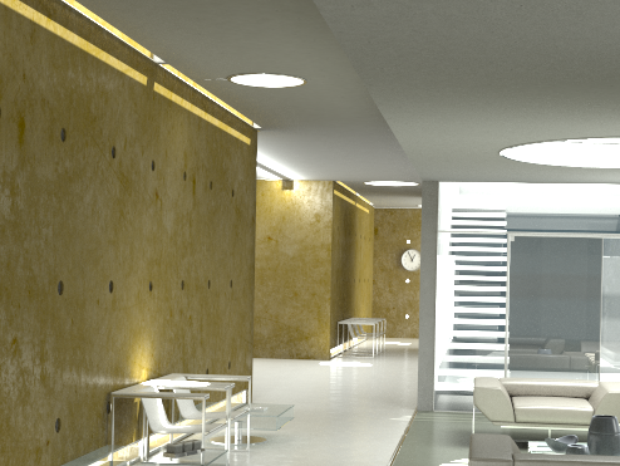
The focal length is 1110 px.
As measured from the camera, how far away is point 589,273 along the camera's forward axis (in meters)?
12.7

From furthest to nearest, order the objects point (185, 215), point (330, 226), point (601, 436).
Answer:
point (330, 226) → point (185, 215) → point (601, 436)

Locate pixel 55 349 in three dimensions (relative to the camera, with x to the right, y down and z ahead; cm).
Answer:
(-165, 76, 730)

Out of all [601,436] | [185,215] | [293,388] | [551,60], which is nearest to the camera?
[551,60]

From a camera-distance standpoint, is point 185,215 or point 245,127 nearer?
point 185,215

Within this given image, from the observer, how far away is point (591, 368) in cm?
1264

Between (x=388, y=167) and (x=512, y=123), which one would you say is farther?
(x=388, y=167)

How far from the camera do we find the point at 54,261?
7.28 metres

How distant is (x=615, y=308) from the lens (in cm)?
1262

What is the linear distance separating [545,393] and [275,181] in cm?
1057

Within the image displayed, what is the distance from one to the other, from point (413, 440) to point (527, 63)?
5591 mm

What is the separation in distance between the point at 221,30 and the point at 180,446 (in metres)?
2.95

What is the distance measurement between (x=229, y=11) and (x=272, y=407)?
4373 mm

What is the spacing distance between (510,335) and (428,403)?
1.25 m

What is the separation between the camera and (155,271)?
373 inches

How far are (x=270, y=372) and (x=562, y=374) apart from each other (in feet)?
20.2

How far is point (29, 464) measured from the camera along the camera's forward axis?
689cm

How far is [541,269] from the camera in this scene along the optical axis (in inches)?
503

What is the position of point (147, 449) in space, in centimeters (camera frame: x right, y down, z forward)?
(-116, 155, 798)

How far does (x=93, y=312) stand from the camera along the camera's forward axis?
800 centimetres

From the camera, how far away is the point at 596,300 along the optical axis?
12.7 metres

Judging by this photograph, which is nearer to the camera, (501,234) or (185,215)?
(185,215)

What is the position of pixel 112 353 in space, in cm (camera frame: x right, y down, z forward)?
(-148, 91, 841)
